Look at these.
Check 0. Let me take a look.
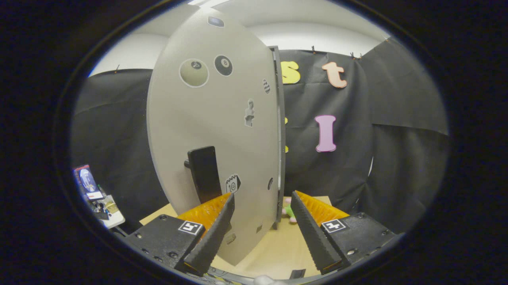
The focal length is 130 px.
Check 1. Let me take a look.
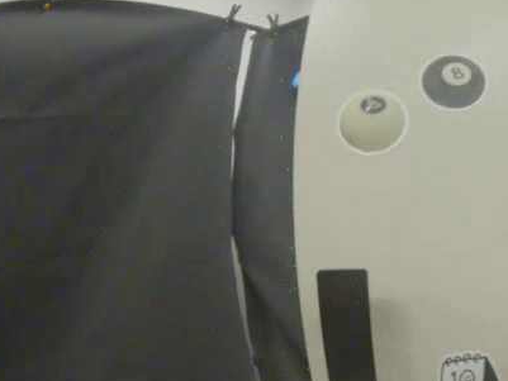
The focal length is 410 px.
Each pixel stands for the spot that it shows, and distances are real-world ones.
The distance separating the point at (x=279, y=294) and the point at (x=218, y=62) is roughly 30 in.
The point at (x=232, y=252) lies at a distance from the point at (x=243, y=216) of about 5 in.
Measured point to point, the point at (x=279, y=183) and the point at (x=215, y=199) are 7 in apart.
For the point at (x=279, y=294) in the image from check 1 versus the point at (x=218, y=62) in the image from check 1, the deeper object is the point at (x=218, y=62) in the image from check 1.
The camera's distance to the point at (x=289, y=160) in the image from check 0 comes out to 40 in.
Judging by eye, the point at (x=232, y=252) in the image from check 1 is 45 in from the camera.
